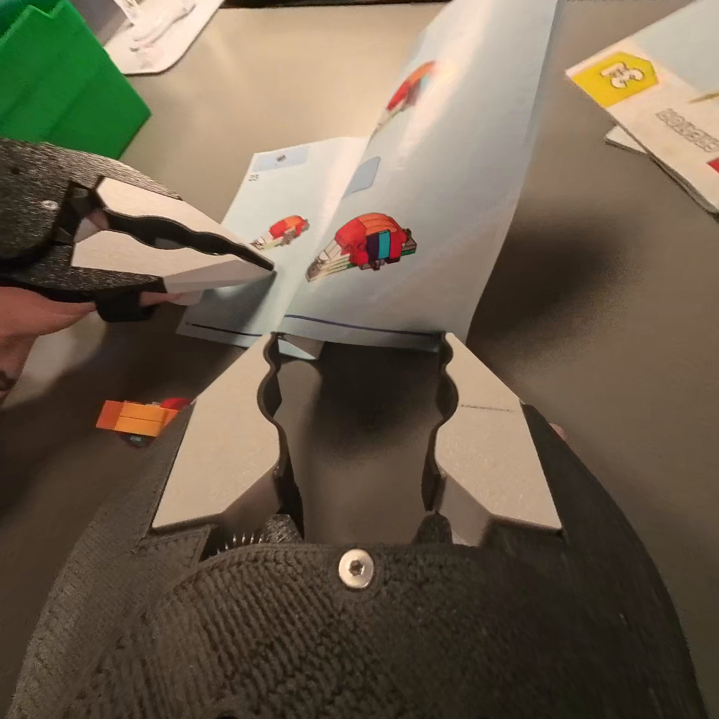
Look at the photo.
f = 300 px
Measured from the camera, the farther of the spot at 209,232 and the spot at 307,11 is the spot at 307,11.
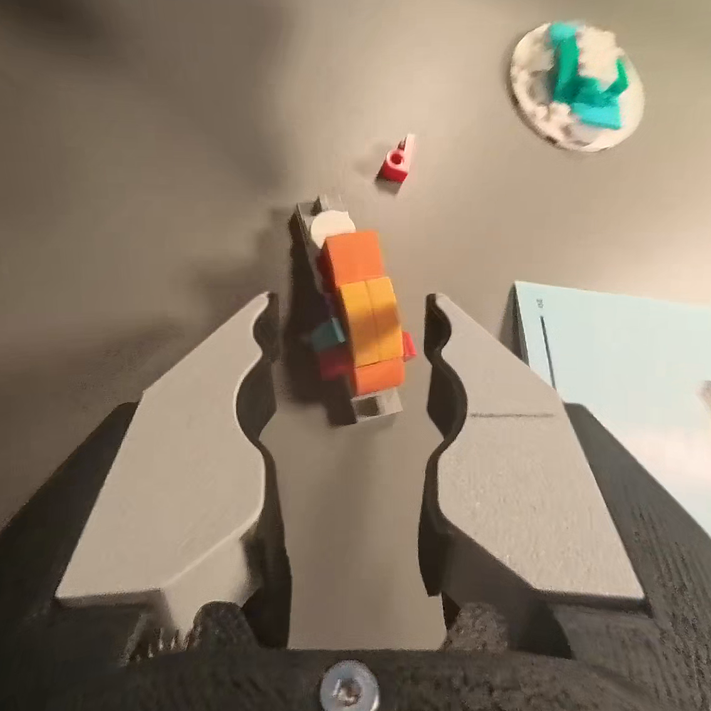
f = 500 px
Measured from the camera, the farther of the grey table at 13,230 and the spot at 548,643 is the grey table at 13,230.
